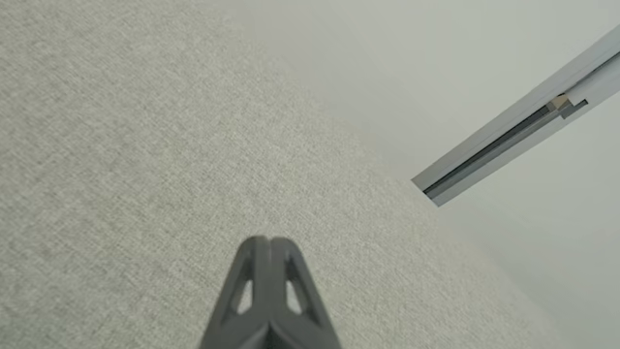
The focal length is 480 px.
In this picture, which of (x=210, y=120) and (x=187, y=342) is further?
(x=210, y=120)

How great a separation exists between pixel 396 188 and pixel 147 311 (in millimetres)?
268

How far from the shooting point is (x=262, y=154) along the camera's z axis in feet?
0.897

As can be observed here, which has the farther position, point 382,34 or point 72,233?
point 382,34

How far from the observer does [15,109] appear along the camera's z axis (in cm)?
17.8

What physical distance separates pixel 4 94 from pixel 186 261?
0.095m

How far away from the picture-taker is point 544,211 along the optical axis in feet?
2.504

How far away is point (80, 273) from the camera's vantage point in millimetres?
153

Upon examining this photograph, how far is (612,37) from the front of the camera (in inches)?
24.96

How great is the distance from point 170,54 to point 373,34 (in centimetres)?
44.7

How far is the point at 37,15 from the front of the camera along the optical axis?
0.221m

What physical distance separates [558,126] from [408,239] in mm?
475

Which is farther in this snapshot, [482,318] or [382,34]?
[382,34]

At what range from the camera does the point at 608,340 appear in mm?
833

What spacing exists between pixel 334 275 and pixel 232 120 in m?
0.106

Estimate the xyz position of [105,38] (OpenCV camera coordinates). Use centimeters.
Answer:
(-10.5, -7.0, 24.4)

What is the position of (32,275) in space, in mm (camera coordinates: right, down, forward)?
(-87, 32, 142)

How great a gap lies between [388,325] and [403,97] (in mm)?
506

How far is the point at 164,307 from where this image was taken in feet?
0.544

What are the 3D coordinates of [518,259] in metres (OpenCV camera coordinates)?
(0.352, 0.143, 0.810)

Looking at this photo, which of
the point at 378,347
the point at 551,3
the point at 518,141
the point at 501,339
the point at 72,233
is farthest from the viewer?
the point at 518,141

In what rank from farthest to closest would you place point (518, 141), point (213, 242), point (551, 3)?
point (518, 141) > point (551, 3) > point (213, 242)

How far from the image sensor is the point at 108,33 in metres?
0.249
